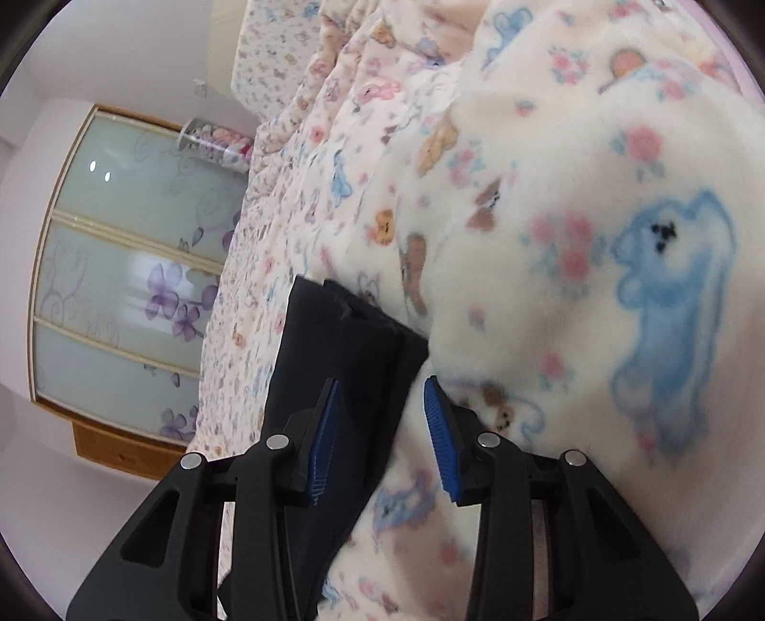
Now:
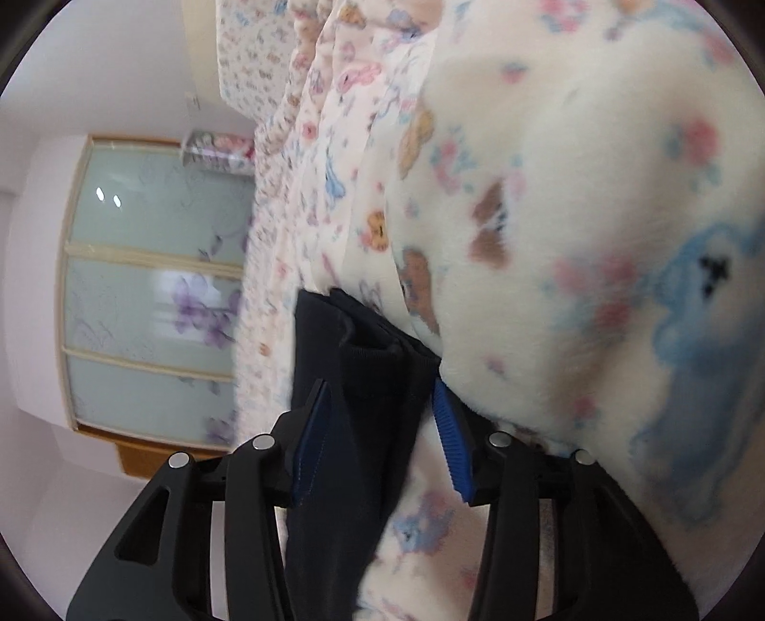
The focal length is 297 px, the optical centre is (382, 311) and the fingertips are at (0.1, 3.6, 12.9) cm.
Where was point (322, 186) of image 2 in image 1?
[326, 186]
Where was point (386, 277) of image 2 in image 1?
[386, 269]
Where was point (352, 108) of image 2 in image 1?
[369, 119]
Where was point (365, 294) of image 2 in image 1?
[362, 285]
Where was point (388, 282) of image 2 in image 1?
[388, 273]
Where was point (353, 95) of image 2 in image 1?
[372, 108]
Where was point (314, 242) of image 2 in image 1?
[313, 237]
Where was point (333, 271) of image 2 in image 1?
[331, 263]
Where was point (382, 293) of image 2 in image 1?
[380, 283]
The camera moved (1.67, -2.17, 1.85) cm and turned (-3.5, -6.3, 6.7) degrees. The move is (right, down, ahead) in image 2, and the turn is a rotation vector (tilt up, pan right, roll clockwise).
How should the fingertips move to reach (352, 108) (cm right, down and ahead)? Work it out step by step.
Same point in image 1: (369, 119)
Lens distortion: large, but it has little effect on this depth
Without the rotation = (369, 119) rotated by (3.5, 6.3, -6.7) degrees = (377, 94)
Parallax in x = 377 − 352 = 25 px
Pixels from centre = 377 − 382 = -5 px
Depth = (focal length × move right − pixels from centre × move ahead) ÷ parallax = (297 × 1.67 − (-5) × 1.85) ÷ 25 = (495.99 − (-9.25)) ÷ 25 = 505.24 ÷ 25 = 20.2 cm
Right of the camera ≈ -2.5 cm
Down from the camera ≈ -16.8 cm
From the fingertips = (right, down, depth) − fingertips = (-2.5, -16.8, 20.2) − (0.1, 3.6, 12.9) = (-2.6, -20.4, 7.3) cm
Between the fingers? no
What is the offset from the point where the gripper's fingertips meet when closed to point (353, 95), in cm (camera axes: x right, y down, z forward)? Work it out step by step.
Same point in image 1: (372, 108)
Lens distortion: large, but it has little effect on this depth
Without the rotation = (372, 108) rotated by (3.5, 6.3, -6.7) degrees = (379, 81)
Parallax in x = 379 − 353 = 26 px
Pixels from centre = 379 − 382 = -3 px
Depth = (focal length × move right − pixels from centre × move ahead) ÷ parallax = (297 × 1.67 − (-3) × 1.85) ÷ 26 = (495.99 − (-5.55)) ÷ 26 = 501.54 ÷ 26 = 19.3 cm
Right of the camera ≈ -2.3 cm
Down from the camera ≈ -17.5 cm
From the fingertips = (right, down, depth) − fingertips = (-2.3, -17.5, 19.3) − (0.1, 3.6, 12.9) = (-2.4, -21.1, 6.4) cm
Between the fingers? no
